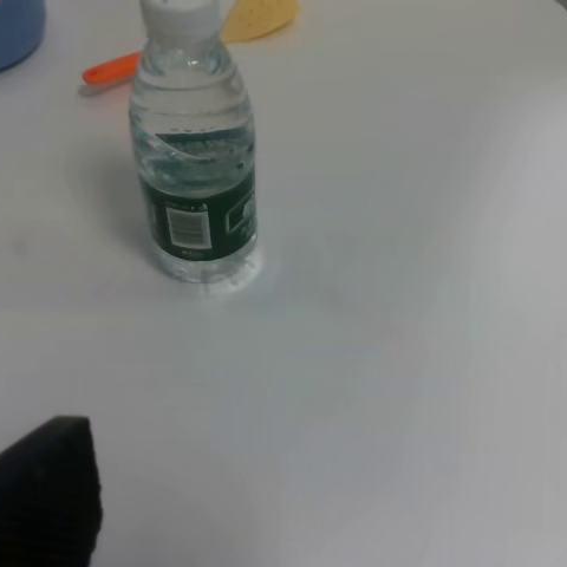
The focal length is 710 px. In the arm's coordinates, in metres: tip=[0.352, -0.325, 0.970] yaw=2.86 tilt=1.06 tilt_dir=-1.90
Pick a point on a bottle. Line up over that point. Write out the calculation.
Bottle: pixel (196, 177)
Spot straight below the gripper: below the picture
Offset right in the picture ≈ -0.070 m
Offset up in the picture ≈ 0.208 m
Picture right, in the arm's axes = (cos(yaw), sin(yaw)) = (cos(2.86), sin(2.86)) = (-0.961, 0.278)
Picture up, in the arm's axes = (-sin(yaw), cos(yaw)) = (-0.278, -0.961)
Move = offset right * picture right + offset up * picture up = -0.070 * (-0.961, 0.278) + 0.208 * (-0.278, -0.961) = (0.009, -0.219) m
New position = tip + move = (0.352, -0.325) + (0.009, -0.219) = (0.361, -0.544) m
Length of the move = sqrt(0.009^2 + (-0.219)^2) = 0.219 m
Lined up before the move (within 0.02 m)? 0.219 >= 0.02, so no
